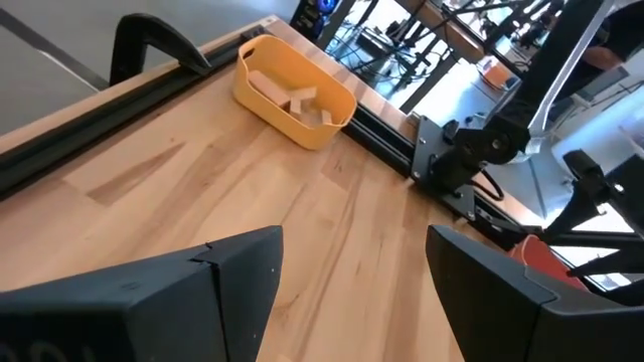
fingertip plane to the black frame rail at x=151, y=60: 31 cm
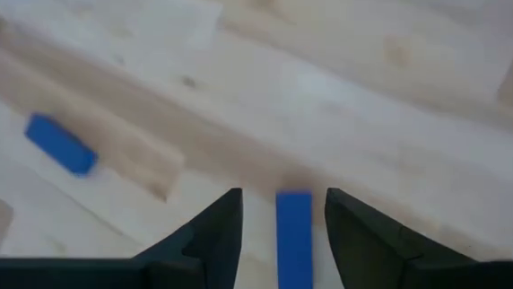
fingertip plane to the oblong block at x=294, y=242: 8 cm
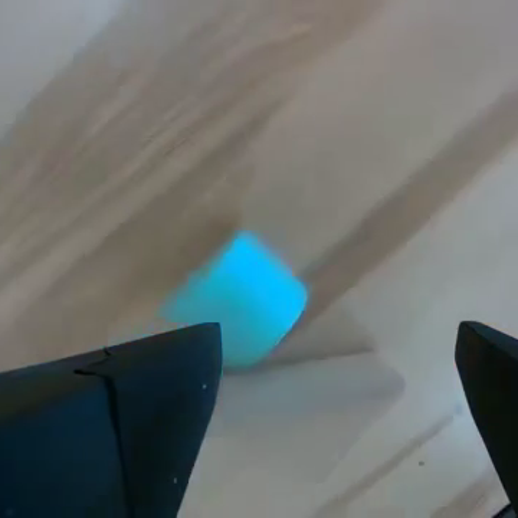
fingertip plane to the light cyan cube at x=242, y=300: 3 cm
